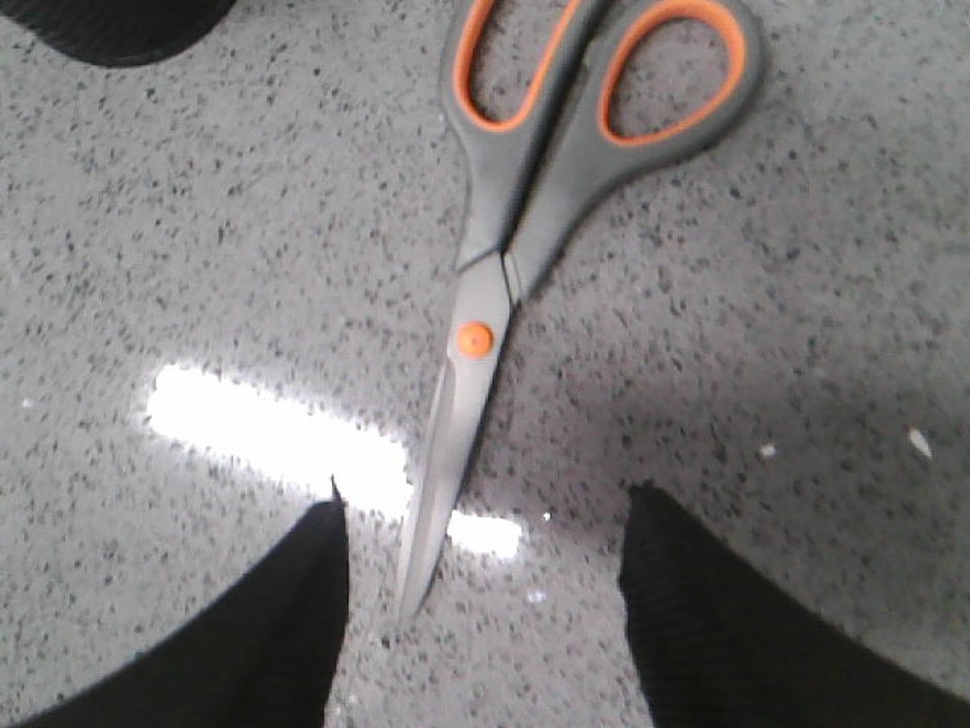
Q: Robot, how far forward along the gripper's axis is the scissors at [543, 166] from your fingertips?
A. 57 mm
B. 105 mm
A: B. 105 mm
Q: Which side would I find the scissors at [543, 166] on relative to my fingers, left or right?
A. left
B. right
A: B. right
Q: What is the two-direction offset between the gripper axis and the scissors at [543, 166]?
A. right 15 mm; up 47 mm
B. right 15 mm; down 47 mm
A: A. right 15 mm; up 47 mm
